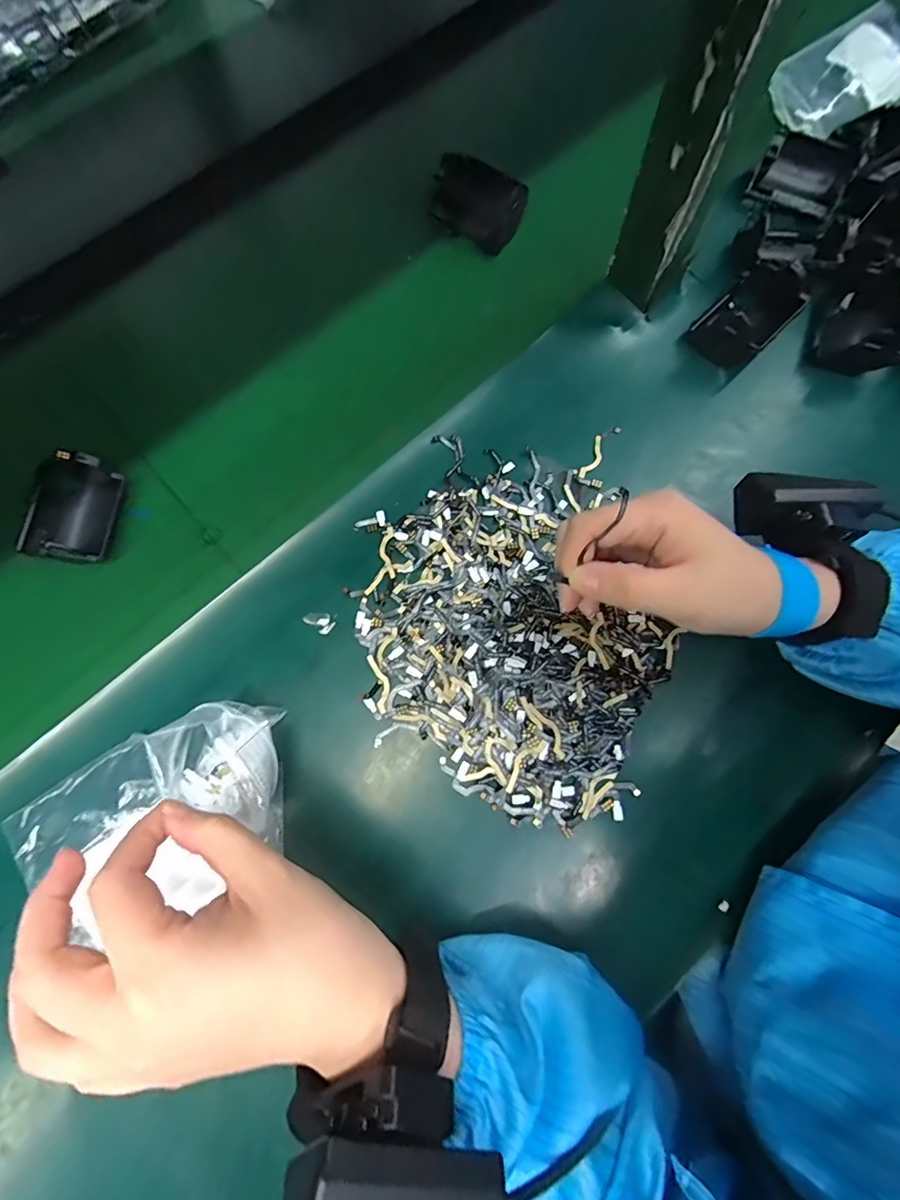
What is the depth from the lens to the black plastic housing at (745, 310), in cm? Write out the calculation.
Opposite edges: (703, 360), (794, 268)
True span across the line of sight: about 9.7 cm
Apparent span = sqrt((794 - 703)^2 + (360 - 268)^2) = 129 px
Focal length: about 480 px
Depth = focal length * true span / apparent span = 480 * 9.7 / 129 = 36.1 cm
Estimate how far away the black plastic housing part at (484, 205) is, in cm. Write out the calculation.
Opposite edges: (434, 174), (521, 220)
True span across the line of sight: about 8.2 cm
Apparent span = sqrt((521 - 434)^2 + (220 - 174)^2) = 98 px
Depth = focal length * true span / apparent span = 480 * 8.2 / 98 = 40.2 cm
